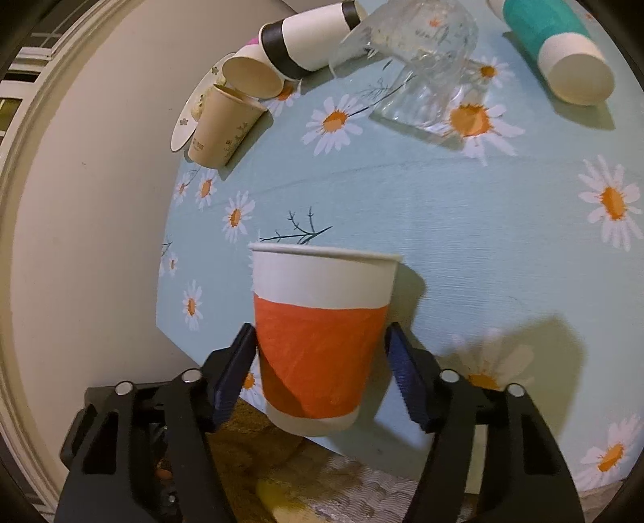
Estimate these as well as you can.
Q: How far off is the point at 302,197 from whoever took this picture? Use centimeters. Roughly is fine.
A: The camera is 18cm from the point at 302,197.
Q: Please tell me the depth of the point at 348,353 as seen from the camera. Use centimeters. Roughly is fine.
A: I'd estimate 10cm.
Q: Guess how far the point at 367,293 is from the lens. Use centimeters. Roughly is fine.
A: The camera is 9cm from the point at 367,293.
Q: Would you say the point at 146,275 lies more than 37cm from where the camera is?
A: Yep
